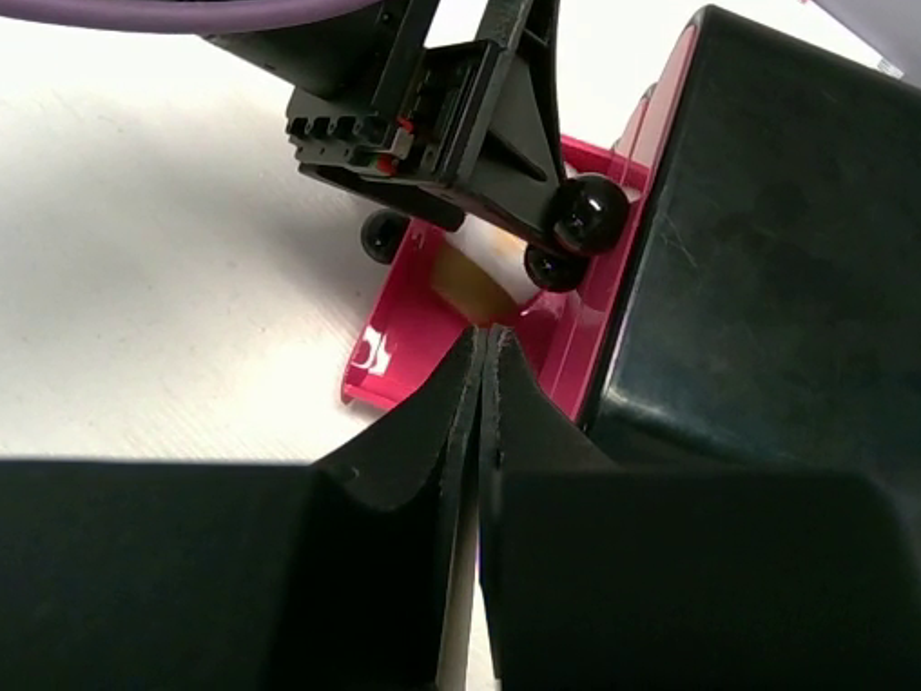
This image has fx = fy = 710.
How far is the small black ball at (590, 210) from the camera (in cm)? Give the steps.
Actual size: about 2.9 cm
Endpoints: (590, 175), (590, 254)
Size in the image = 254 - 175 = 79 px
Depth = focal length * actual size / size in the image = 710 * 2.9 / 79 = 26.1 cm
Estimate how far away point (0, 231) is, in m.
0.38
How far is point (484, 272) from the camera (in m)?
0.36
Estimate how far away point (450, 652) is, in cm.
7.8
